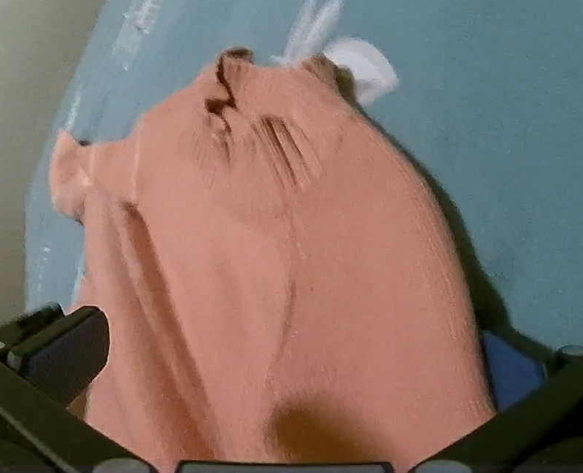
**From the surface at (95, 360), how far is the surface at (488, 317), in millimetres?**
103 mm

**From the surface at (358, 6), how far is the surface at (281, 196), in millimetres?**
97 mm

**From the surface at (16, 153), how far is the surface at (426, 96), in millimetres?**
1969 mm

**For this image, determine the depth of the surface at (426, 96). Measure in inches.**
7.3 in

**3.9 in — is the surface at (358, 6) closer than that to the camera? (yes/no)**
no

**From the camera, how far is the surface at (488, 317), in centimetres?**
14.4 cm

